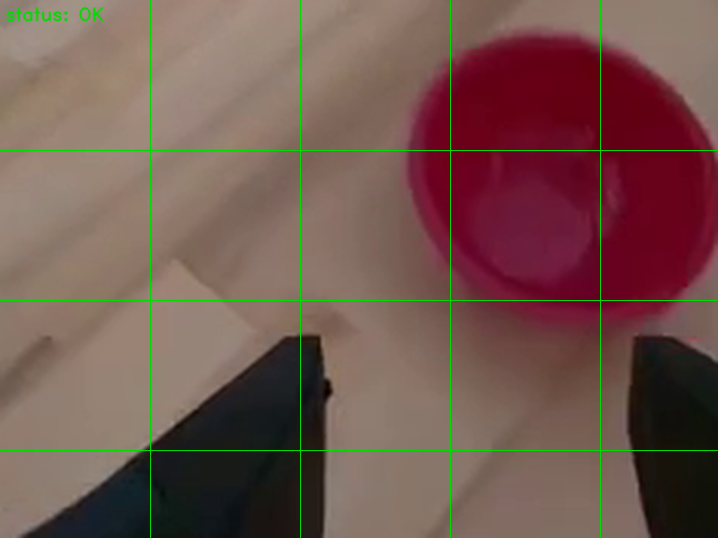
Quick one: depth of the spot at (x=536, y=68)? 374 mm
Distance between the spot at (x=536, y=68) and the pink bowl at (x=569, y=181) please 48 mm
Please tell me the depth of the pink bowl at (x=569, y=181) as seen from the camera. 392 mm
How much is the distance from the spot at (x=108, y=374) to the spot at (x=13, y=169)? 87 mm
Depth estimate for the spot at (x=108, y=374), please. 354 mm
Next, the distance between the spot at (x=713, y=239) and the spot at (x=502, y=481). 116 mm
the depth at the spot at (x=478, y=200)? 385 mm
